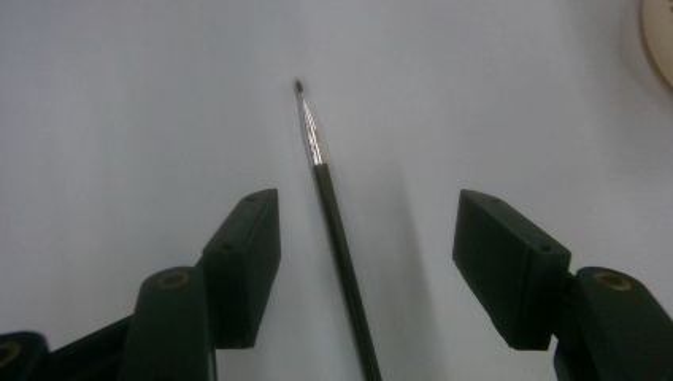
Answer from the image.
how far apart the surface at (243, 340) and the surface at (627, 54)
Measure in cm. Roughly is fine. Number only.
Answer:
19
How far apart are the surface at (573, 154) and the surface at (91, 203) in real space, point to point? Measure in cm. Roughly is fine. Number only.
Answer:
20
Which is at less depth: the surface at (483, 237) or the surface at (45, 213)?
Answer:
surface at (483, 237)
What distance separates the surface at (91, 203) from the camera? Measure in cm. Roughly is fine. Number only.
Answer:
13
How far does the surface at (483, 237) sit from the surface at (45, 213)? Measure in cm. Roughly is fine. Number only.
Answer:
16
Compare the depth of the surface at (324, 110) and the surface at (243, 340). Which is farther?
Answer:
surface at (324, 110)
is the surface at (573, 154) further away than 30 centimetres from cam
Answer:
no
